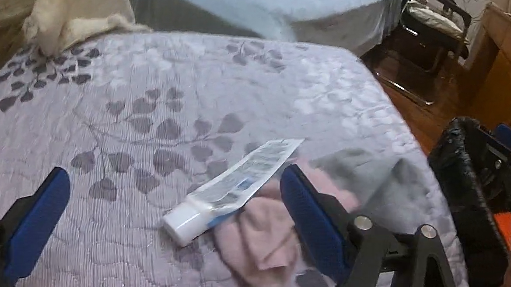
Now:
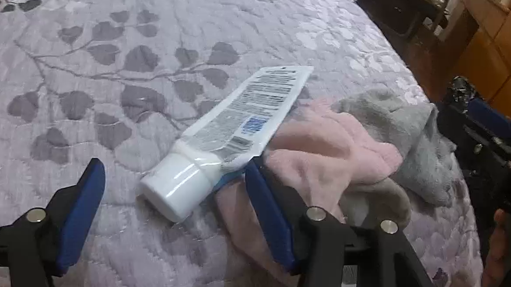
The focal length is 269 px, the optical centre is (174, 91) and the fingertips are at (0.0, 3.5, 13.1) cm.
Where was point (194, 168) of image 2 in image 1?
[196, 212]
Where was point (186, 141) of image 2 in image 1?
[195, 194]
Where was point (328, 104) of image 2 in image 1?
[310, 161]
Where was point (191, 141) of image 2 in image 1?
[199, 194]
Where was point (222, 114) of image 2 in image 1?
[226, 177]
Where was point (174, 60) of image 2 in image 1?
[193, 130]
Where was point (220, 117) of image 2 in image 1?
[225, 179]
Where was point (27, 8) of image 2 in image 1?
[79, 82]
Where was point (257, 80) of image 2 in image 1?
[259, 151]
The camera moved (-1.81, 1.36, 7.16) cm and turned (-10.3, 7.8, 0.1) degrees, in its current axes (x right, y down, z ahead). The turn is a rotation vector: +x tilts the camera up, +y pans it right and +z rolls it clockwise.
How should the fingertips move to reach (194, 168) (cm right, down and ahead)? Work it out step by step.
Same point in image 1: (196, 212)
Lens distortion: small
With the camera's turn undone = (196, 212) rotated by (10.3, -7.8, -0.1) degrees = (159, 157)
Shift in x = 159 − 194 = -35 px
Pixels from centre = 159 − 174 = -15 px
Depth = (focal length × move right − pixels from centre × move ahead) ÷ shift = (269 × (-1.81) − (-15) × 7.16) ÷ (-35) = (-486.89 − (-107.4)) ÷ (-35) = -379.49 ÷ (-35) = 10.8 cm
Right of the camera = (x − centre x) × depth ÷ focal length = (194 − 174) × 10.8 ÷ 269 = 0.8 cm
Down from the camera = (y − centre y) × depth ÷ focal length = (168 − 91) × 10.8 ÷ 269 = 3.1 cm
Offset = (right, down, depth) − fingertips = (0.8, 3.1, 10.8) − (0.0, 3.5, 13.1) = (0.8, -0.4, -2.3) cm
If I closed now, would that point be between the fingertips? yes
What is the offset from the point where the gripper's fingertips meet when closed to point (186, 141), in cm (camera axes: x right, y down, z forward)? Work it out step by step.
Same point in image 1: (195, 194)
Lens distortion: small
With the camera's turn undone = (195, 194) rotated by (10.3, -7.8, -0.1) degrees = (158, 141)
Shift in x = 158 − 186 = -28 px
Pixels from centre = 158 − 174 = -16 px
Depth = (focal length × move right − pixels from centre × move ahead) ÷ shift = (269 × (-1.81) − (-16) × 7.16) ÷ (-28) = (-486.89 − (-114.56)) ÷ (-28) = -372.33 ÷ (-28) = 13.3 cm
Right of the camera = (x − centre x) × depth ÷ focal length = (186 − 174) × 13.3 ÷ 269 = 0.6 cm
Down from the camera = (y − centre y) × depth ÷ focal length = (141 − 91) × 13.3 ÷ 269 = 2.5 cm
Offset = (right, down, depth) − fingertips = (0.6, 2.5, 13.3) − (0.0, 3.5, 13.1) = (0.6, -1.0, 0.2) cm
If I closed now, would that point be between the fingertips? yes
